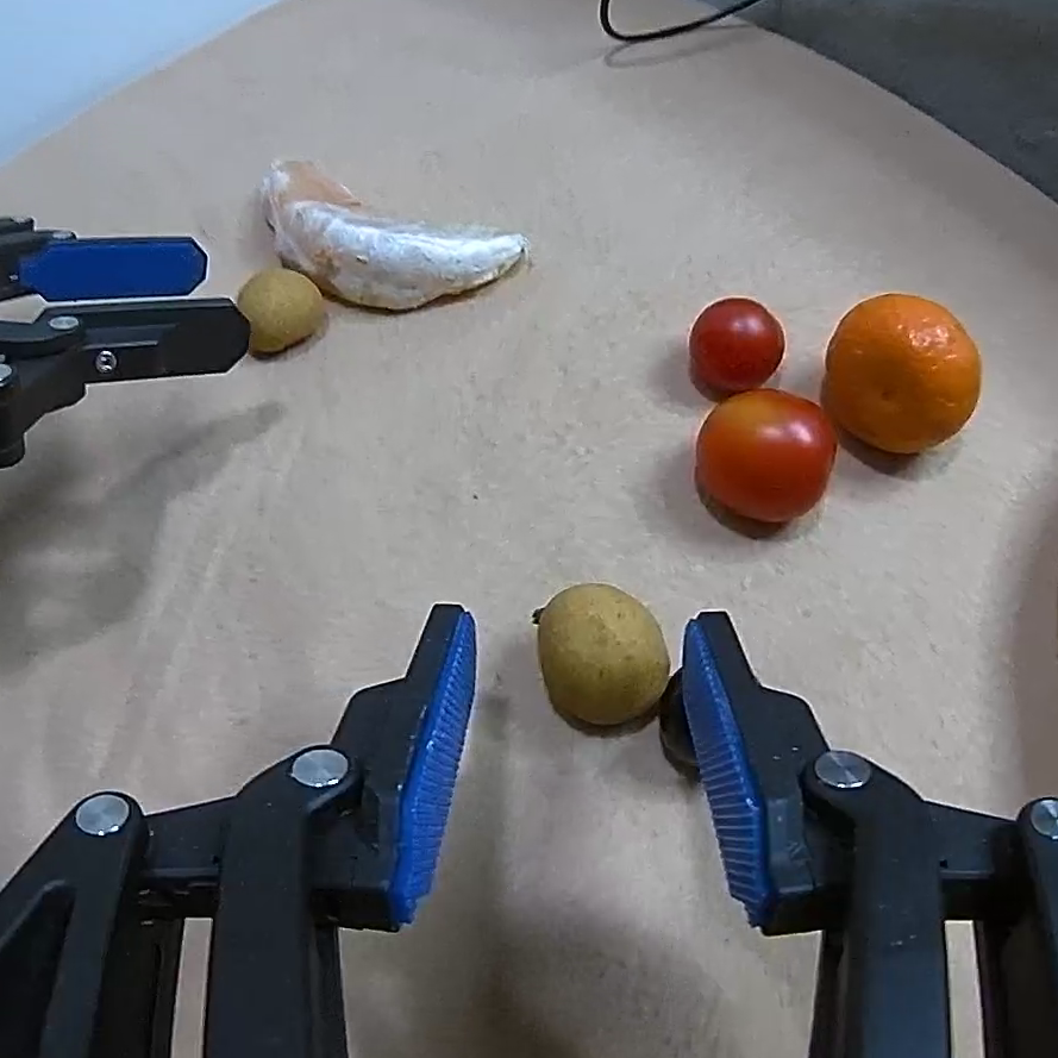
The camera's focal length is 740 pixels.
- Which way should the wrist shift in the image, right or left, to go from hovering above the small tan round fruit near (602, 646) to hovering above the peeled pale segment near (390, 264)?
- Left.
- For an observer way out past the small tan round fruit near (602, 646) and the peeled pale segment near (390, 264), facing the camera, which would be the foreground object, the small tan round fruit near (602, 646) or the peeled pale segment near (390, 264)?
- The peeled pale segment.
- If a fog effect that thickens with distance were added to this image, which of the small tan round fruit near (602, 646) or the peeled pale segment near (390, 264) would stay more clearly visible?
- The small tan round fruit.
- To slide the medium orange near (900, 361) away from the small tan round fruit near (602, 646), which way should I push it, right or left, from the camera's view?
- Right.
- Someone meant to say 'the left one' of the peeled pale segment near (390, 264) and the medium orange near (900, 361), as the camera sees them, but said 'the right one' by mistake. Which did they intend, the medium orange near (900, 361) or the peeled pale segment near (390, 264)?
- The peeled pale segment.
